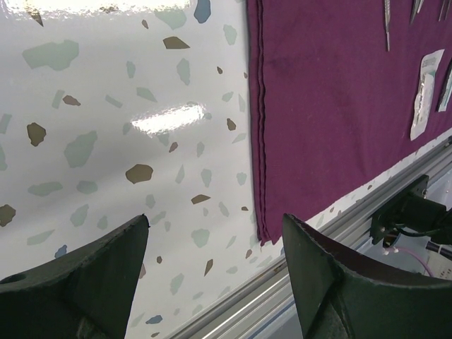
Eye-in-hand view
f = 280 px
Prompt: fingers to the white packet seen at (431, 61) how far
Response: Right now, the white packet seen at (431, 61) is 444 mm from the gripper tips.

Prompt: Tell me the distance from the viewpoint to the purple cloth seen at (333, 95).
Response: The camera is separated from the purple cloth by 287 mm.

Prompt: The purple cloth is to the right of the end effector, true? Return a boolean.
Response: true

